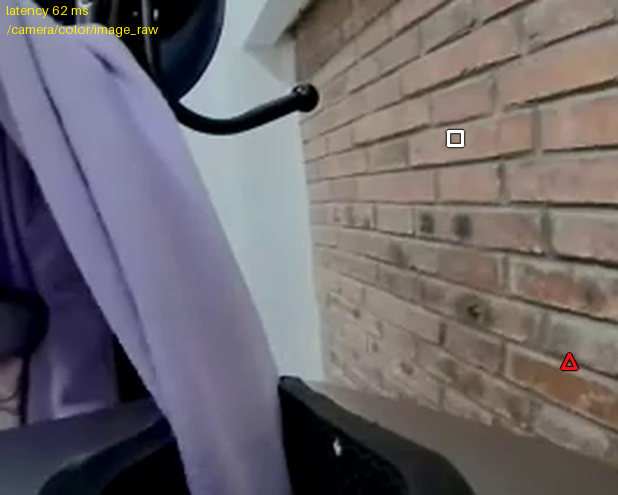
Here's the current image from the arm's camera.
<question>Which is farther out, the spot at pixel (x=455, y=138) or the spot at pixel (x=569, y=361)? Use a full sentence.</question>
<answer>Looking at the spot at pixel (x=455, y=138) and the spot at pixel (x=569, y=361), the one further back is the spot at pixel (x=455, y=138).</answer>
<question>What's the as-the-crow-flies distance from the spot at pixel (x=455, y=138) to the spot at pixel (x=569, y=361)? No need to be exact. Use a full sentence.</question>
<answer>The distance separating the spot at pixel (x=455, y=138) and the spot at pixel (x=569, y=361) is roughly 12 in.</answer>
